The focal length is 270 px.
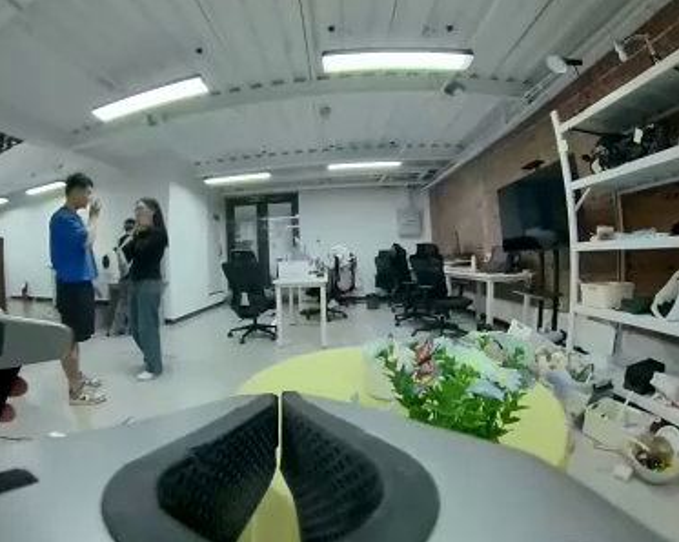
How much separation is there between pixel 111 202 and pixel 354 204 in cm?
501.1

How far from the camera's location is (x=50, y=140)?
2.324 m

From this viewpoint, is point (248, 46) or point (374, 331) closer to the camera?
point (248, 46)

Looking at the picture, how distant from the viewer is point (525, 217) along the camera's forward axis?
2957 mm

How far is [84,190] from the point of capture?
57.43 inches

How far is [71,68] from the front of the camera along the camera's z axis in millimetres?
1570

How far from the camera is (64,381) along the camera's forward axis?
1.743 metres

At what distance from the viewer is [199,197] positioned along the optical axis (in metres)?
5.099

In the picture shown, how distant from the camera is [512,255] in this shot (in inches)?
136.53

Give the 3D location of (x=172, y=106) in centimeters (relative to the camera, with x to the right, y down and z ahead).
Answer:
(-204.1, -212.3, 274.5)

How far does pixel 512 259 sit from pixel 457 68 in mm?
2407

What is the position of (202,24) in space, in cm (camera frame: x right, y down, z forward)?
(-107.7, -217.4, 170.2)

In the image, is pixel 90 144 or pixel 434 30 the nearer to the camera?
pixel 434 30

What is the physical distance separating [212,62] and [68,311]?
9.005ft

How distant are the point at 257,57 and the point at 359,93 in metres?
1.231

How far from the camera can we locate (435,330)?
3.944 m

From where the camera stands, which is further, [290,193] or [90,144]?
[290,193]

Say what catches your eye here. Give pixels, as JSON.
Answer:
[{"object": "flowers", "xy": [466, 391]}]
